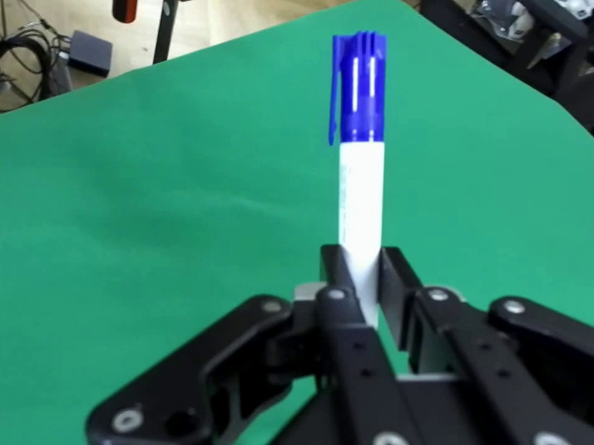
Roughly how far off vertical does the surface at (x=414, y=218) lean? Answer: around 90°
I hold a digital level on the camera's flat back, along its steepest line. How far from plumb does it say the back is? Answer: around 53°
